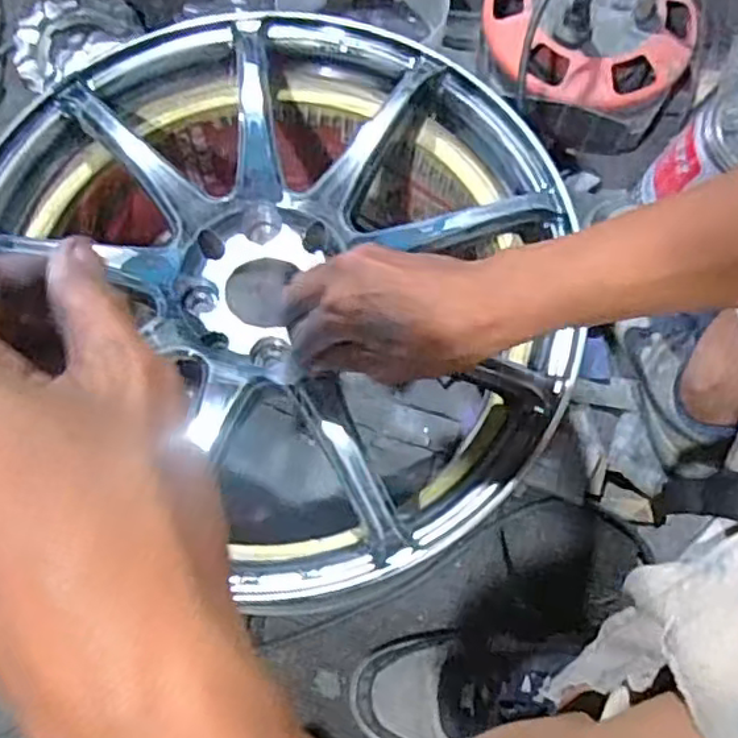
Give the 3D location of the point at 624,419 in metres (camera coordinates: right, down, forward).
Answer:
(0.237, 0.048, 0.697)

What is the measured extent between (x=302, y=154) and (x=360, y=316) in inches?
13.17

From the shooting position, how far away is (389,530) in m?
0.44

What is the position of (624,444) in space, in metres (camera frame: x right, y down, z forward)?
(0.235, 0.071, 0.689)

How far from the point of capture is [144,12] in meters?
0.81

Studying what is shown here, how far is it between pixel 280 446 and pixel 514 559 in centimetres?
22.7

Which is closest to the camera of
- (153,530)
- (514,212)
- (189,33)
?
(153,530)

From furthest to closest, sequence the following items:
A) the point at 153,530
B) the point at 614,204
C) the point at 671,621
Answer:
the point at 614,204
the point at 671,621
the point at 153,530

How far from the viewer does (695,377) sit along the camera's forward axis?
2.035 ft

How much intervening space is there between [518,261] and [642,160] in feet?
1.55

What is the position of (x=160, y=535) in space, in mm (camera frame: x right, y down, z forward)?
(-42, 34, 148)

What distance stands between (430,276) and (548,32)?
0.42 meters

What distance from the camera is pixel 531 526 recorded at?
0.64 metres

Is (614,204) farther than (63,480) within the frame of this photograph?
Yes

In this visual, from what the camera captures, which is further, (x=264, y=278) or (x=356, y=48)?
(x=264, y=278)

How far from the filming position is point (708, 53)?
80.3 centimetres

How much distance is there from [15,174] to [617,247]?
420 mm

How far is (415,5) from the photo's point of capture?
2.566 feet

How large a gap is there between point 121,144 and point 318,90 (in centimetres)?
16.6

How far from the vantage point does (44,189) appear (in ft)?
1.83

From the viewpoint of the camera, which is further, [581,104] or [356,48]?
[581,104]

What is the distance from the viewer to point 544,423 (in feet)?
1.55

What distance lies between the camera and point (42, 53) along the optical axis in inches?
31.13
